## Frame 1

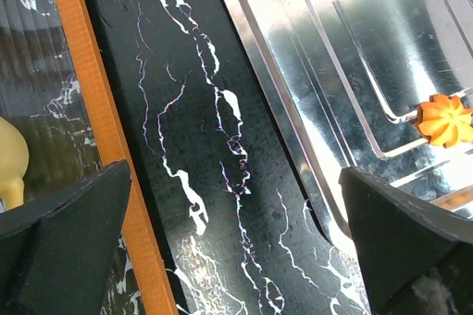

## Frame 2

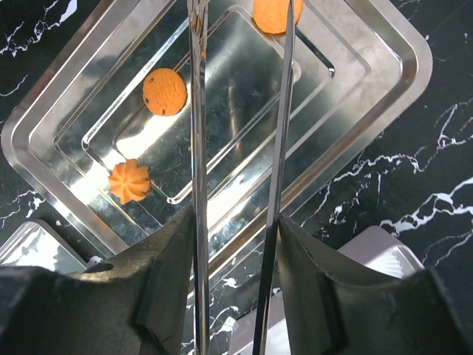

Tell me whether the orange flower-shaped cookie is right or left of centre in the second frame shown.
left

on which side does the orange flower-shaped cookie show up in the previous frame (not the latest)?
right

